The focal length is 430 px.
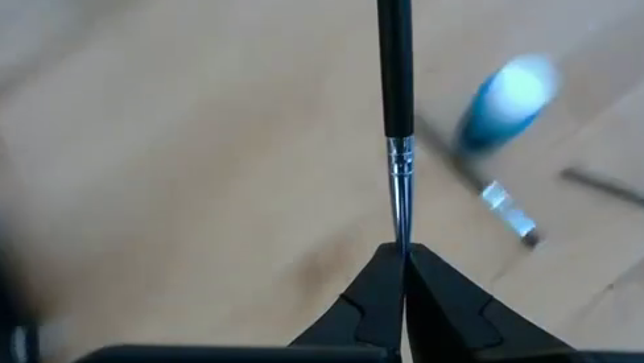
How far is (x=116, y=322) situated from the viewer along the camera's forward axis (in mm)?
314

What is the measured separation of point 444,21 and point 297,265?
205 millimetres

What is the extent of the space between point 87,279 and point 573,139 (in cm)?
35.8

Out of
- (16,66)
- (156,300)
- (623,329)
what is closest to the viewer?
(623,329)

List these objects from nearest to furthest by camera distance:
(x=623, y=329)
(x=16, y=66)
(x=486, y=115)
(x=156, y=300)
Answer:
(x=486, y=115) → (x=623, y=329) → (x=156, y=300) → (x=16, y=66)

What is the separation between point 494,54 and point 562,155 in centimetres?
8.6

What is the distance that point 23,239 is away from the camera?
334 millimetres

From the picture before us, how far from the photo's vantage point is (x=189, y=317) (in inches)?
12.06

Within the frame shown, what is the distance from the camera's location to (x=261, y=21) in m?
0.33

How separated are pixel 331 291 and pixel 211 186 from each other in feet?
0.37

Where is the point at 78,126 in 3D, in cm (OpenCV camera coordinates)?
(-18.3, -4.2, 33.9)

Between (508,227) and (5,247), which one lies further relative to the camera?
(5,247)

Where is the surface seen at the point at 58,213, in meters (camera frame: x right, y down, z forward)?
(-0.194, 0.024, 0.332)

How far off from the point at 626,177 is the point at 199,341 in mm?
314

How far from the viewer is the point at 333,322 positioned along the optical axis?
2.55 inches

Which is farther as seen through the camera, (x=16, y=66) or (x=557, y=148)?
(x=16, y=66)

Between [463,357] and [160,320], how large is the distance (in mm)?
293

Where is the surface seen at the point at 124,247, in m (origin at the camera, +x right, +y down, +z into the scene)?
(-0.141, 0.048, 0.320)

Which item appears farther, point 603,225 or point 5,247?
point 5,247

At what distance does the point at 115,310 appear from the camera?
315 millimetres

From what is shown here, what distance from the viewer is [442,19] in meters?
0.31

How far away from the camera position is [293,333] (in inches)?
11.54

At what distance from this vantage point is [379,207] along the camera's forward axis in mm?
295
